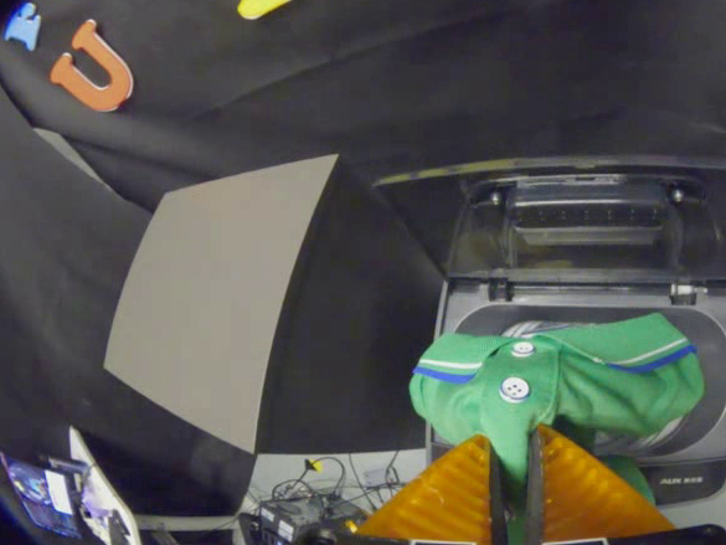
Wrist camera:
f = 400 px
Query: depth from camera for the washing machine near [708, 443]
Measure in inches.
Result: Approximately 11.1 inches
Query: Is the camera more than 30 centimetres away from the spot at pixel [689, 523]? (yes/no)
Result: Yes
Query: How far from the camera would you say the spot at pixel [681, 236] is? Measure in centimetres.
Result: Approximately 27.8 centimetres
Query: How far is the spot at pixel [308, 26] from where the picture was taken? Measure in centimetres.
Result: Approximately 53.3 centimetres
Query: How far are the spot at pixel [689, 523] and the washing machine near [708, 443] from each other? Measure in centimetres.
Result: Approximately 76.1 centimetres
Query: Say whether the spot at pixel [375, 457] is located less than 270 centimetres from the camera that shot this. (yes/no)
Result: Yes
